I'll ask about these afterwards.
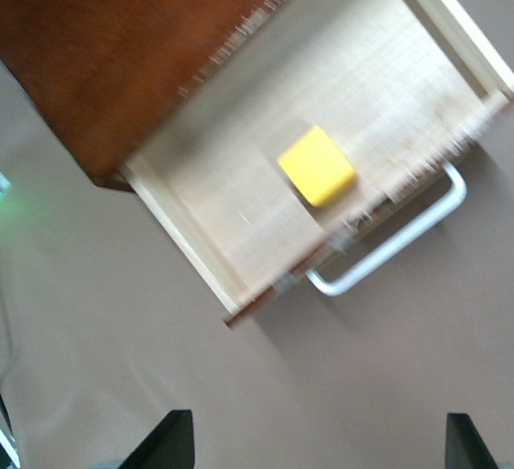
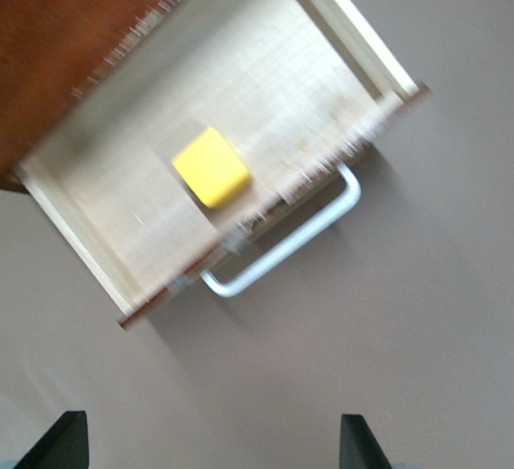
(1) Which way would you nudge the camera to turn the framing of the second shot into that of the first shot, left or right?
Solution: Left
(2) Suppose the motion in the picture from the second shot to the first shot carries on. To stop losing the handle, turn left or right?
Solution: Right
